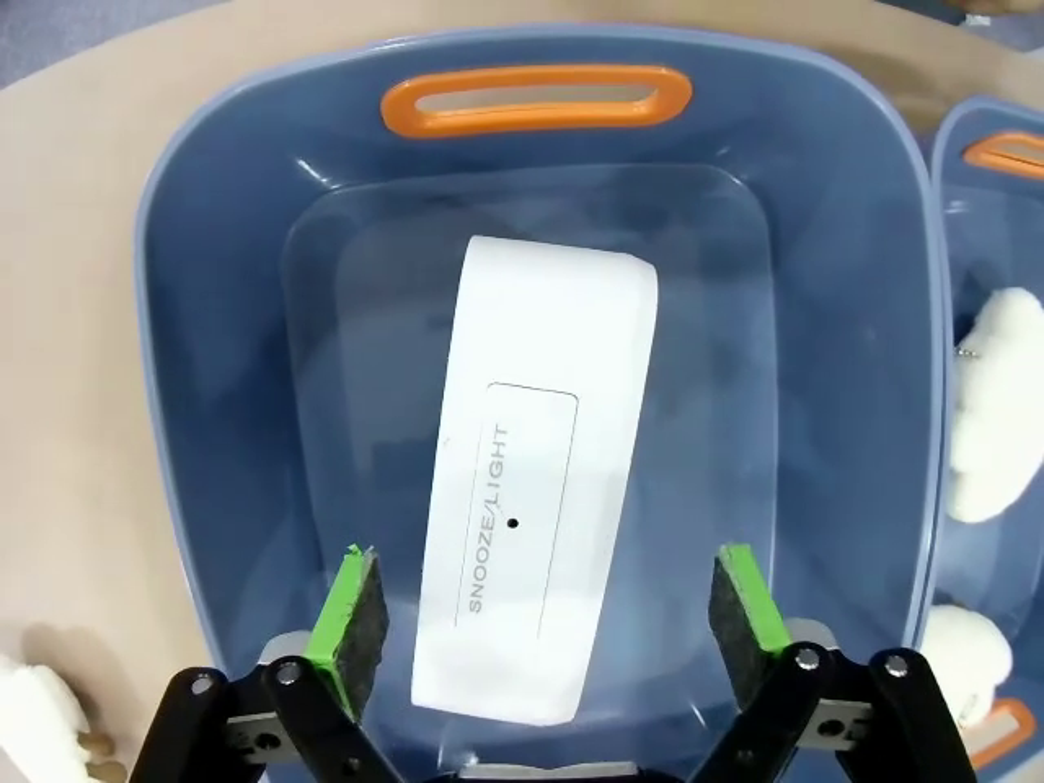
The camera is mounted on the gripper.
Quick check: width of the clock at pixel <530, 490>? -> 1.8 inches wide.
